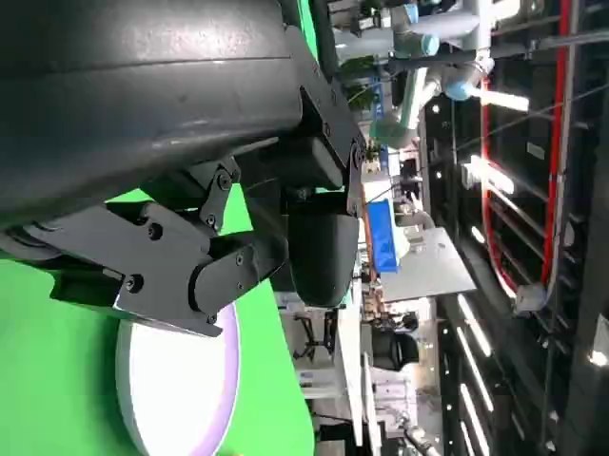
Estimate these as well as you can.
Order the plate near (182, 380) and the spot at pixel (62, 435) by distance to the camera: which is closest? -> spot at pixel (62, 435)
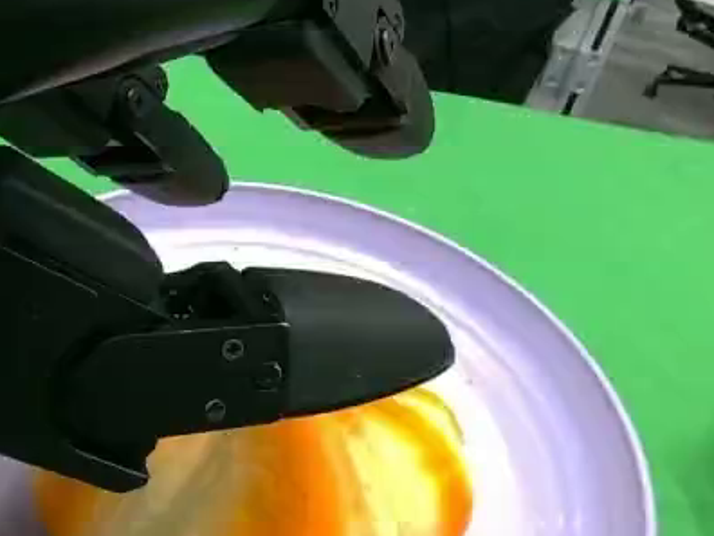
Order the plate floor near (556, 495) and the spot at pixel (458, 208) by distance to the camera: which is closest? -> plate floor near (556, 495)
